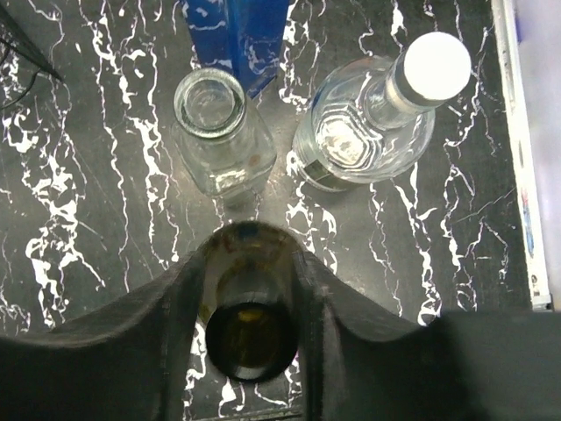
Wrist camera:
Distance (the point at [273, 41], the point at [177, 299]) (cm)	26
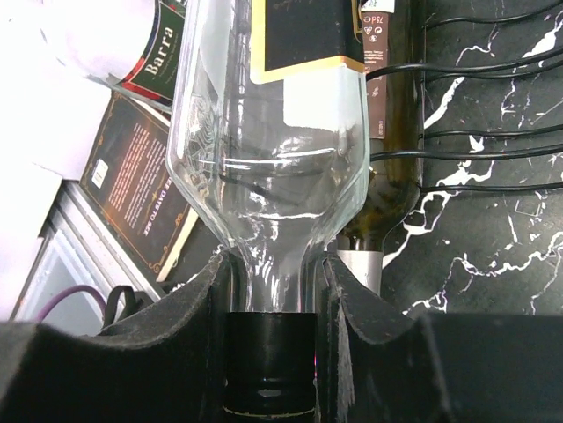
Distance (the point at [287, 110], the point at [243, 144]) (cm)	2
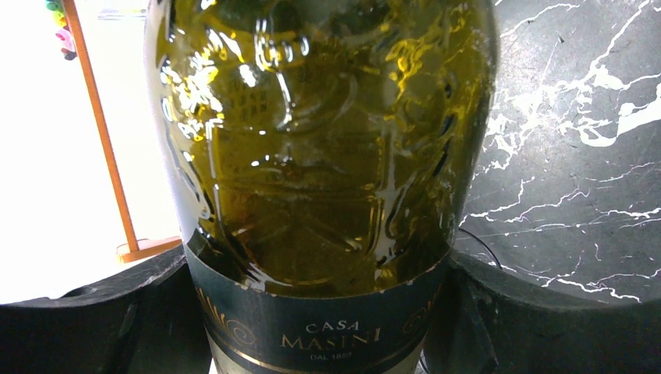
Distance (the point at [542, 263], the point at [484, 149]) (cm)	11
